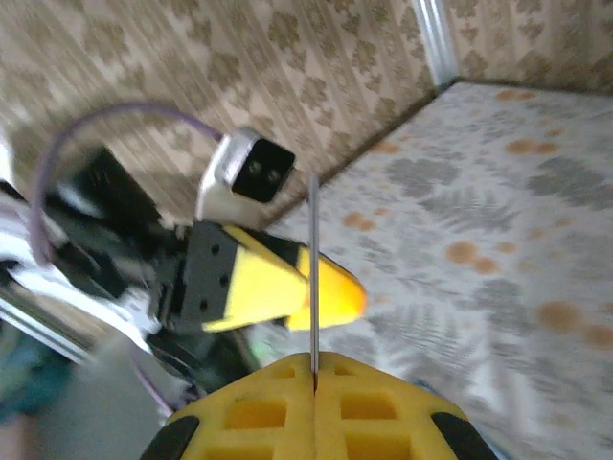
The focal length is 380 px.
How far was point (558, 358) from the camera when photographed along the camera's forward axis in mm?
376

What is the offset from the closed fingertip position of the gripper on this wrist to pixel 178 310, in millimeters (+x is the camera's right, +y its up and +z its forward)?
(-74, -10, 114)

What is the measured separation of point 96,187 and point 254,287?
138 mm

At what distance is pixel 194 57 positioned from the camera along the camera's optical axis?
0.66m

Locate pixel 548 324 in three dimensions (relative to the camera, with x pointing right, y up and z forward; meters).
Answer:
(0.261, -0.103, 0.404)

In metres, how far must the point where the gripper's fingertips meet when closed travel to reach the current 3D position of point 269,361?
0.48

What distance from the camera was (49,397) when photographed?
0.69m

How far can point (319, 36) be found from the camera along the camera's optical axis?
0.75 meters

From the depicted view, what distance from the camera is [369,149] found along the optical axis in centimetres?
90.4

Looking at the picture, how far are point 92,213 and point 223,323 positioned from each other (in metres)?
0.13

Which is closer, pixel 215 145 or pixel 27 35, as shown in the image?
pixel 27 35

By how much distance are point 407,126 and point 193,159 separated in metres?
0.46

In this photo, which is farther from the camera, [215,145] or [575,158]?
[215,145]

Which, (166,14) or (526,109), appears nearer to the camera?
(166,14)

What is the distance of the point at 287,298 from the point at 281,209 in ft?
2.27

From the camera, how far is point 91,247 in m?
0.26

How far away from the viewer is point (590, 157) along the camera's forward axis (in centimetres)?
53.5

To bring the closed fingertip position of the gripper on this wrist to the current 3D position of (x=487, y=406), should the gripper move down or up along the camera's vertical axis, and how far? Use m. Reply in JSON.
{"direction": "down", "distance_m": 0.144}

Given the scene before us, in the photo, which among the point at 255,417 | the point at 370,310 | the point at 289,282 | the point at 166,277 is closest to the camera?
the point at 255,417

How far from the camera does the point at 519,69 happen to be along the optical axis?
0.75m

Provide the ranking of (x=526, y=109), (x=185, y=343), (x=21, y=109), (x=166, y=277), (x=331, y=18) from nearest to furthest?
1. (x=166, y=277)
2. (x=185, y=343)
3. (x=21, y=109)
4. (x=526, y=109)
5. (x=331, y=18)

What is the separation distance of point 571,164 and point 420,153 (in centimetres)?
25.7

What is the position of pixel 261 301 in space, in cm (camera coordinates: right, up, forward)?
(-2.2, -3.3, 17.3)

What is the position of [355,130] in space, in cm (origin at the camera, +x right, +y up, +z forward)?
(10.8, 23.0, 87.1)

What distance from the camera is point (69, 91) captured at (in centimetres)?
59.1

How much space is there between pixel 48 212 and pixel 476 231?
50.5cm

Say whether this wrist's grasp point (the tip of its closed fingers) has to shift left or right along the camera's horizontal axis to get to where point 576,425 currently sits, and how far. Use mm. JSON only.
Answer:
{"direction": "right", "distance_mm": 240}
